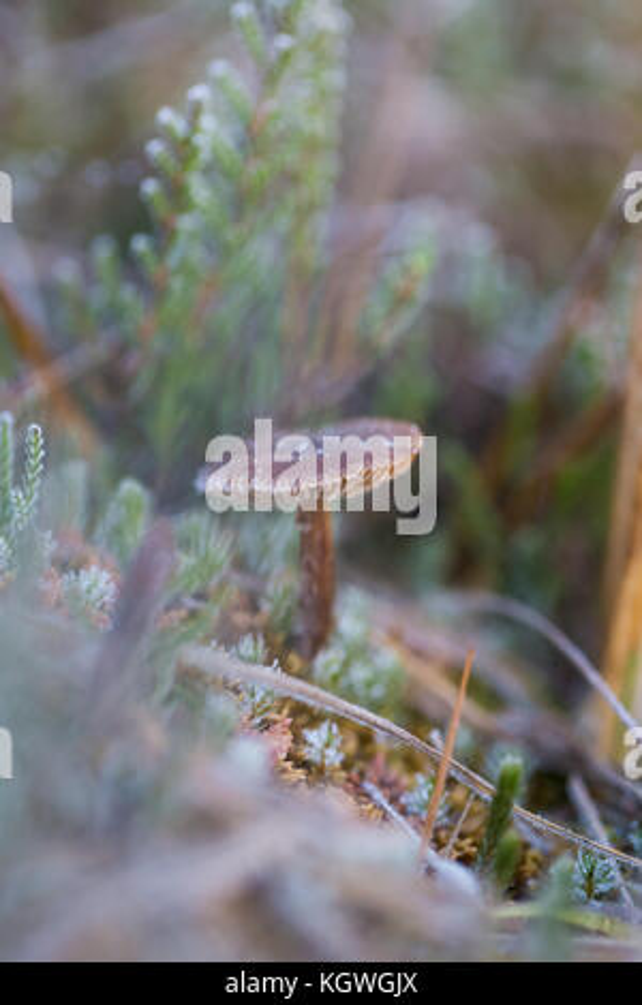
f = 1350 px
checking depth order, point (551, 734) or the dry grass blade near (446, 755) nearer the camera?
dry grass blade near (446, 755)

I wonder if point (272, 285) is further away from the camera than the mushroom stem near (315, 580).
Yes.

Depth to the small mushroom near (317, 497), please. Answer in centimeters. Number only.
22.7

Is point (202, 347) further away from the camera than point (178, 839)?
Yes.

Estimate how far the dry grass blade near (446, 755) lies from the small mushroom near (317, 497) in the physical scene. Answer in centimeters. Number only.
4.8

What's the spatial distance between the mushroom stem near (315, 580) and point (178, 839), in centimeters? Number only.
8.2

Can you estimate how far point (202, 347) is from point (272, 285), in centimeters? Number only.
2.4

